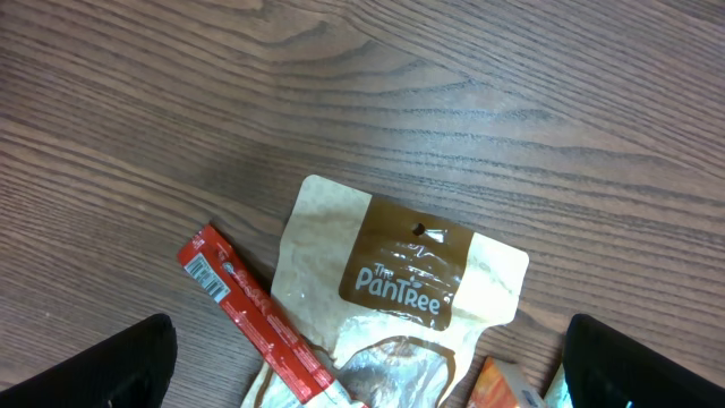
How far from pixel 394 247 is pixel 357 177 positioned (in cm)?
5.0

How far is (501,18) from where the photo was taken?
0.715ft

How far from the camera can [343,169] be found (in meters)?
0.231

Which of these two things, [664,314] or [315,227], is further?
[664,314]

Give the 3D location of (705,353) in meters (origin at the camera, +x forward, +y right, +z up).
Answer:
(0.257, 0.241, -0.104)

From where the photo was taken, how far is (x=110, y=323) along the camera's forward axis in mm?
246

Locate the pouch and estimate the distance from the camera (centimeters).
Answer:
[402,285], 22.0 centimeters

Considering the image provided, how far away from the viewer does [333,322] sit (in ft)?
0.728

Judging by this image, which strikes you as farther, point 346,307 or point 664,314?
point 664,314

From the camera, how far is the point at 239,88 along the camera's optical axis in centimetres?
22.2

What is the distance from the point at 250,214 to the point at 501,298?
0.548ft

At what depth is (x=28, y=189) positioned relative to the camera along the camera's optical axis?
0.229 metres

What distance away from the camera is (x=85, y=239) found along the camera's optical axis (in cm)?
23.5

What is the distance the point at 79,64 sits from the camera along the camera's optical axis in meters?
0.217

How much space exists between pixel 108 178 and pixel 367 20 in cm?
18.8

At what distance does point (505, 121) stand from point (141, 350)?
0.218 metres

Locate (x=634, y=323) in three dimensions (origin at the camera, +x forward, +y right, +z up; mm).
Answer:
(253, 188, -82)

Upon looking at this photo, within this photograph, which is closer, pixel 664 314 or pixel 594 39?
pixel 594 39
